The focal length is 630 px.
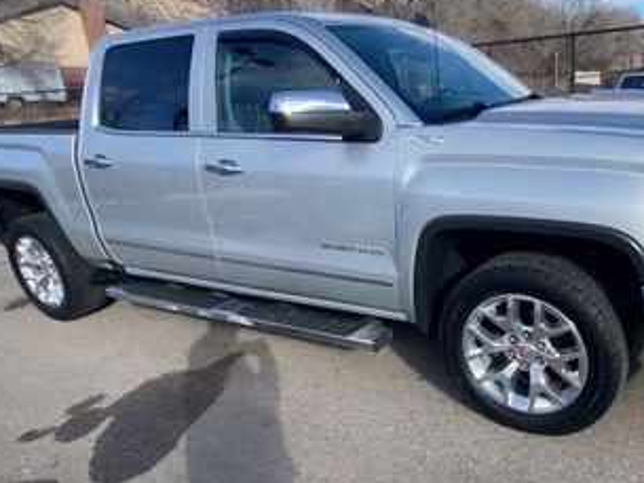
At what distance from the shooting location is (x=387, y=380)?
11.9ft

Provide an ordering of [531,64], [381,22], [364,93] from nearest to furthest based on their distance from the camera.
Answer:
[364,93] → [381,22] → [531,64]

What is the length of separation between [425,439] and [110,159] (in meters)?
2.75

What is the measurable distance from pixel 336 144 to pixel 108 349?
2.47 m

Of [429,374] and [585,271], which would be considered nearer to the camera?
[585,271]

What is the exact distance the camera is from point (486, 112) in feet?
10.4

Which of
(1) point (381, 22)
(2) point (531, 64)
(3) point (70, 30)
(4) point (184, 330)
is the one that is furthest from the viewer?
(3) point (70, 30)

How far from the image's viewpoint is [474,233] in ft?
9.53

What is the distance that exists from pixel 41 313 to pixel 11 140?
4.76 ft

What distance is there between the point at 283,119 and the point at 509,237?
1156mm

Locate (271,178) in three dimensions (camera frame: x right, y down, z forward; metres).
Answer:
(-0.24, -0.33, 3.51)

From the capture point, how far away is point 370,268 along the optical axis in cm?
324

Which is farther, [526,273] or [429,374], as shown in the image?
[429,374]

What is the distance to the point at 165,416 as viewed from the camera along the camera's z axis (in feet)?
11.9

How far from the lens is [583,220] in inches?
94.9

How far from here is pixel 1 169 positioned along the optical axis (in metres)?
5.34

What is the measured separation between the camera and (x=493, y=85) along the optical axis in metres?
3.78

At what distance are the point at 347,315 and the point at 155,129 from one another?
67.0 inches

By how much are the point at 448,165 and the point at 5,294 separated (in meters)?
5.21

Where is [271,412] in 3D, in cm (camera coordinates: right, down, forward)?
(-26, 93, 348)

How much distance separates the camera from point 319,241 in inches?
134

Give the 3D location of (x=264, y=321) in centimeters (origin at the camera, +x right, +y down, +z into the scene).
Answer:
(-30, 46, 365)

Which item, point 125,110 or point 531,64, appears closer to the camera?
point 125,110
